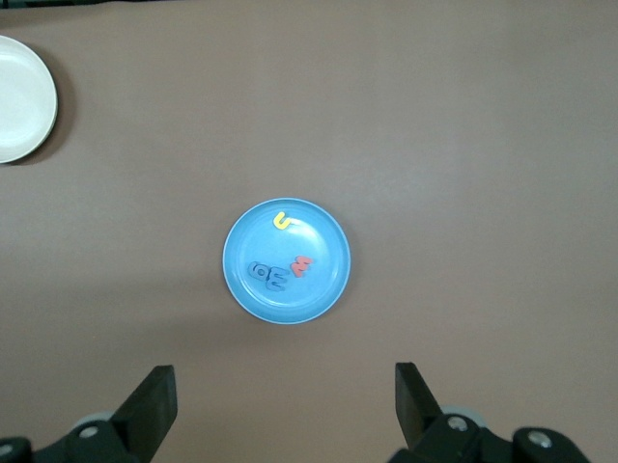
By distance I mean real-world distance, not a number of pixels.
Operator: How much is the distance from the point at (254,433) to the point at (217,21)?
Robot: 67cm
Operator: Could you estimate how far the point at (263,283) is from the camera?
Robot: 59cm
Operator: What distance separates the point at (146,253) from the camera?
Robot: 60cm
